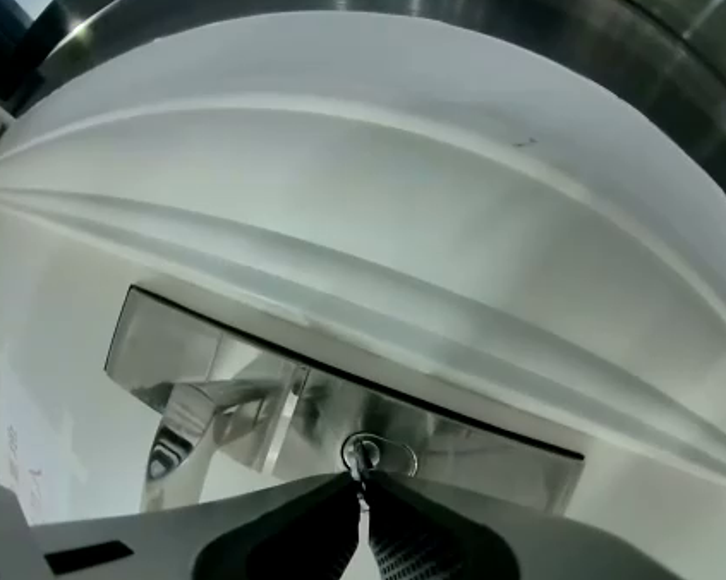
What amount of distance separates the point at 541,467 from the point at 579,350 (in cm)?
7.1

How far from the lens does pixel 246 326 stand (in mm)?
141

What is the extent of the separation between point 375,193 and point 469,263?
5.1 centimetres

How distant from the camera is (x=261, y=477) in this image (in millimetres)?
119

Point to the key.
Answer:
(361, 467)

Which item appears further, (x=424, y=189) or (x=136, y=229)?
(x=136, y=229)

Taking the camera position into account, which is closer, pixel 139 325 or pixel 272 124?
pixel 272 124

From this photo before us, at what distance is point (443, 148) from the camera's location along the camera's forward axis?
11.1cm

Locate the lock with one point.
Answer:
(399, 460)

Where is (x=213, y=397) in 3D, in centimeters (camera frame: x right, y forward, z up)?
(-5.6, 8.2, -3.7)

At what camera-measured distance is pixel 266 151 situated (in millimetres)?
124

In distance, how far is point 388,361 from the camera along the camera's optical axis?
0.422ft

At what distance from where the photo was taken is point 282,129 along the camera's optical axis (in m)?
0.12

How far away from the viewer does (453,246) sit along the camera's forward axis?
4.29 inches

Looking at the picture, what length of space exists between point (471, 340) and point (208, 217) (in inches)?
5.74

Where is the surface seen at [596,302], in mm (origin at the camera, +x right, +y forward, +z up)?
(107, 97, -1)

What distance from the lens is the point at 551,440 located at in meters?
0.11

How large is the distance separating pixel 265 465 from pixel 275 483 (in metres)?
0.01

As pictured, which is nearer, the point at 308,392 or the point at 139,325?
the point at 308,392
